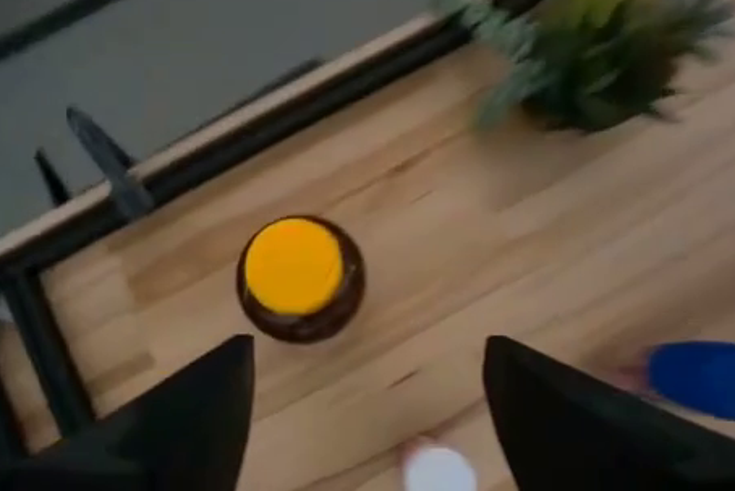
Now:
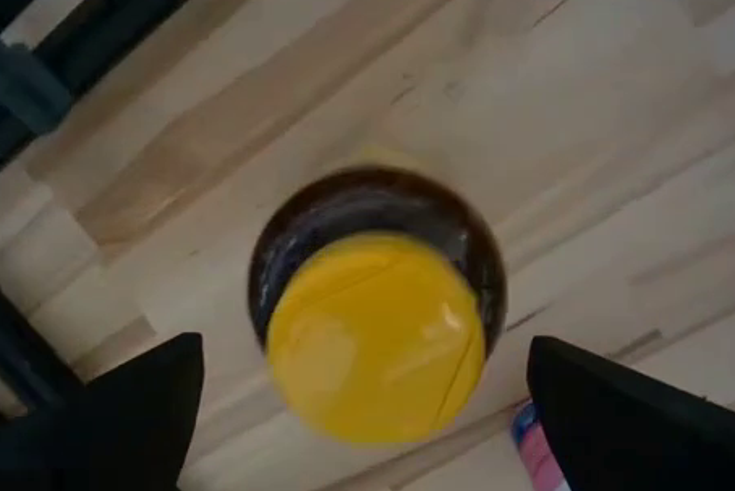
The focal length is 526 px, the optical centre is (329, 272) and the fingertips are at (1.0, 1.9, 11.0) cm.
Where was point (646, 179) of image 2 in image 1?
[473, 294]
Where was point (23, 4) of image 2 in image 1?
[141, 160]
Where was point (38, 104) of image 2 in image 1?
[135, 206]
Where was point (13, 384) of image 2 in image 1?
[46, 384]
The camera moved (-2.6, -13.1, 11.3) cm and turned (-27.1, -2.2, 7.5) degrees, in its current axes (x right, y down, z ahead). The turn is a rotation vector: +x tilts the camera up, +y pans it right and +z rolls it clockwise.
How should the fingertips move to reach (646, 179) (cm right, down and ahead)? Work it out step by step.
In image 1: (473, 294)
Lens distortion: small
With the camera's turn undone = (473, 294) rotated by (27.1, 2.2, -7.5) degrees = (496, 5)
Parallax in y = 5 - 179 = -174 px
Pixels from centre = 5 - 272 = -267 px
Depth = (focal length * move down - pixels from centre * move ahead) / parallax = (526 * (-13.1) - (-267) * 11.3) / (-174) = (-6890.6 - (-3017.1)) / (-174) = -3873.5 / (-174) = 22.3 cm
Right of the camera ~ 13.7 cm
Down from the camera ~ -4.0 cm
Offset = (right, down, depth) - fingertips = (13.7, -4.0, 22.3) - (1.0, 1.9, 11.0) = (12.7, -5.9, 11.3) cm
Between the fingers? no
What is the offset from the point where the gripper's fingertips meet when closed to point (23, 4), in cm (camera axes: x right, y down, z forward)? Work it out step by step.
In image 1: (141, 160)
Lens distortion: small
With the camera's turn undone = (141, 160) rotated by (27.1, 2.2, -7.5) degrees = (87, -116)
Parallax in y = -116 - 4 = -120 px
Pixels from centre = -116 - 272 = -388 px
Depth = (focal length * move down - pixels from centre * move ahead) / parallax = (526 * (-13.1) - (-388) * 11.3) / (-120) = (-6890.6 - (-4384.4)) / (-120) = -2506.2 / (-120) = 20.9 cm
Right of the camera ~ -12.3 cm
Down from the camera ~ -10.8 cm
Offset = (right, down, depth) - fingertips = (-12.3, -10.8, 20.9) - (1.0, 1.9, 11.0) = (-13.3, -12.7, 9.9) cm
Between the fingers? no
